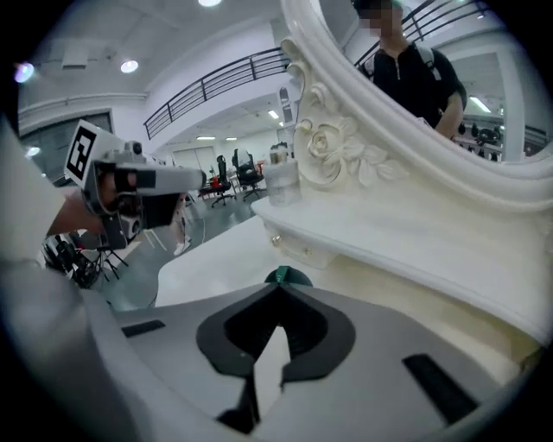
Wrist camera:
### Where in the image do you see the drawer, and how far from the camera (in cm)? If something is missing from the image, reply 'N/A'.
(x=292, y=247), 22.7 centimetres

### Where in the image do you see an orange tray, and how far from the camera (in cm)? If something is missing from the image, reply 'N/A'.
N/A

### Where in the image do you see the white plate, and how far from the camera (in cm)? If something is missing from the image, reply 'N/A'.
N/A

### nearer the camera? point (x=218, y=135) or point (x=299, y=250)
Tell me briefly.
Comparing point (x=218, y=135) with point (x=299, y=250), the nearer to the camera is point (x=299, y=250).

